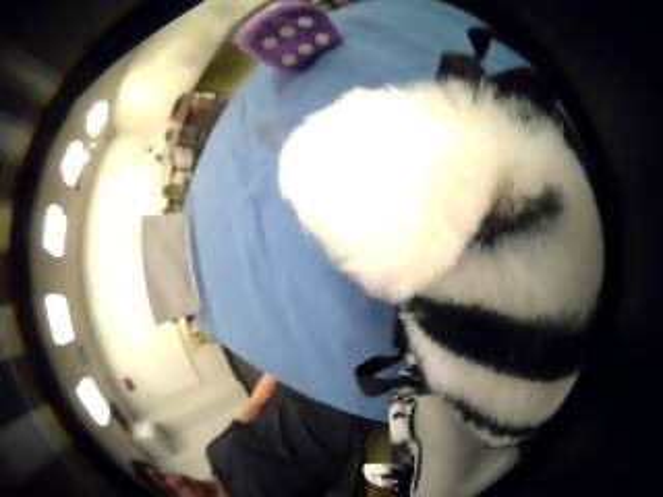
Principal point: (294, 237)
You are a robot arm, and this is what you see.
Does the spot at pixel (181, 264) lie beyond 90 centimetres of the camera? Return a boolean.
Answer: False
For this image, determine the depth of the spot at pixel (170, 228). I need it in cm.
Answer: Approximately 42.4 centimetres
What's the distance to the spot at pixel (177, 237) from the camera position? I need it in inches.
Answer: Approximately 17.0 inches
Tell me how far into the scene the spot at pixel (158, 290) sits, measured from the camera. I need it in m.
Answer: Approximately 0.354 metres
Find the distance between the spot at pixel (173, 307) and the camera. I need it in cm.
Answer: Approximately 36.7 centimetres
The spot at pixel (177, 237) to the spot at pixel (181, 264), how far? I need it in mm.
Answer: Approximately 86 millimetres
